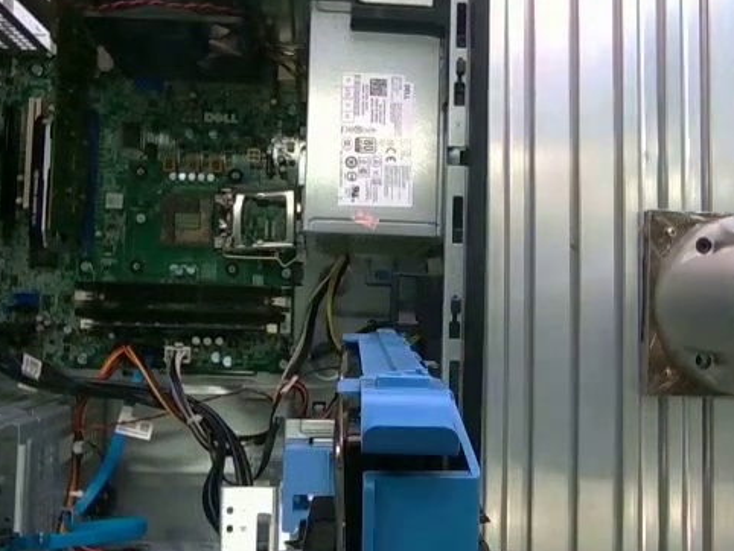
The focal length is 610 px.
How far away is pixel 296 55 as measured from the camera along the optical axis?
0.431m

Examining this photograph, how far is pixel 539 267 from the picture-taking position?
0.521 m

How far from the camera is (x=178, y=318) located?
46.2 centimetres

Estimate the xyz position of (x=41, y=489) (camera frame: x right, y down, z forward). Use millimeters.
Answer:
(-198, 130, 356)

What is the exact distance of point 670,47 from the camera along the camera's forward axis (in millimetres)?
545

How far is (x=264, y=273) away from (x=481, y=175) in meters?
0.209

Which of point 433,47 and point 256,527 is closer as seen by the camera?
point 256,527

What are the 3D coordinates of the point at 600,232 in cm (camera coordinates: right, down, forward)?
(20.2, -3.7, 52.7)

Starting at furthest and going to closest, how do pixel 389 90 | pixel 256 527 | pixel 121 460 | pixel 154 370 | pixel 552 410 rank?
pixel 552 410
pixel 121 460
pixel 154 370
pixel 389 90
pixel 256 527

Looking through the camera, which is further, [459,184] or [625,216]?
[625,216]

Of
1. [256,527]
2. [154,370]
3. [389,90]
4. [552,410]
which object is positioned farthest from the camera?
[552,410]

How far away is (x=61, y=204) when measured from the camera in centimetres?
41.4

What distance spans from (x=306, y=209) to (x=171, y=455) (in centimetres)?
25.9

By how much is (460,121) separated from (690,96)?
1.032 ft

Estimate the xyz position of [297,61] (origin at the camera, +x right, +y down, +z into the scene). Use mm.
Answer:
(-50, -154, 438)

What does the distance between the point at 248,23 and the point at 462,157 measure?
150 mm

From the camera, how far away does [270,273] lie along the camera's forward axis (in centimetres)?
48.0

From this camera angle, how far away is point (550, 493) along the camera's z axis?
511mm

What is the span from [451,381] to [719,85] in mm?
410

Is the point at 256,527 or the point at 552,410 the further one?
the point at 552,410

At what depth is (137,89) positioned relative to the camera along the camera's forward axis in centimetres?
47.9

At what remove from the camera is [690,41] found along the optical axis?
0.547 metres

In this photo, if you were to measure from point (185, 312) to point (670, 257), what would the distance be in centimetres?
40.1
